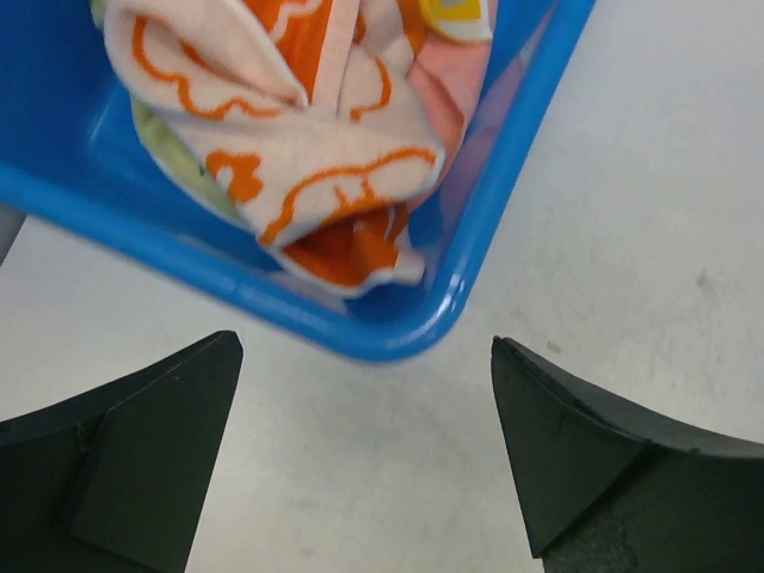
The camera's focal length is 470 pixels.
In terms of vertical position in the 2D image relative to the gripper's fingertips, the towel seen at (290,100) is further up.
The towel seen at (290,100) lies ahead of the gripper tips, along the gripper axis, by 176 millimeters.
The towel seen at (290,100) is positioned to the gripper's left.
